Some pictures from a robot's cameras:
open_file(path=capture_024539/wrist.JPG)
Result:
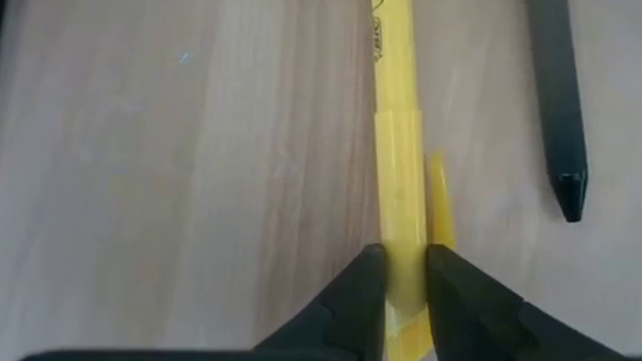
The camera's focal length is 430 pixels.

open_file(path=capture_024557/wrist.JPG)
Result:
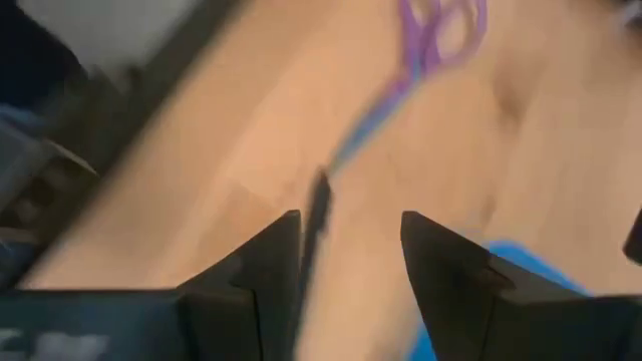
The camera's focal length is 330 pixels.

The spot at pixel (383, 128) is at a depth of 236 millimetres.
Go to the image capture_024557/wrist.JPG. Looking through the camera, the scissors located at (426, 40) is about 259 millimetres away.
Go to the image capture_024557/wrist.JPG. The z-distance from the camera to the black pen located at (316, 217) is 211 millimetres.
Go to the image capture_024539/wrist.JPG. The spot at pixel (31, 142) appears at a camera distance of 107 millimetres.
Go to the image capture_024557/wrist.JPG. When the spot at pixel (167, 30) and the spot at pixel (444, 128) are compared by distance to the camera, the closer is the spot at pixel (167, 30).
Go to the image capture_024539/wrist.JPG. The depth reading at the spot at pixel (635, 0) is 117 millimetres.
